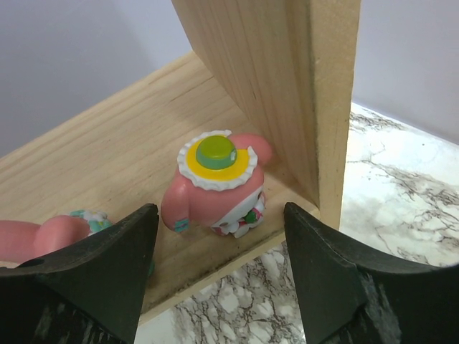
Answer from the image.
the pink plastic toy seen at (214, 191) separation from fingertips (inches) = 1.5
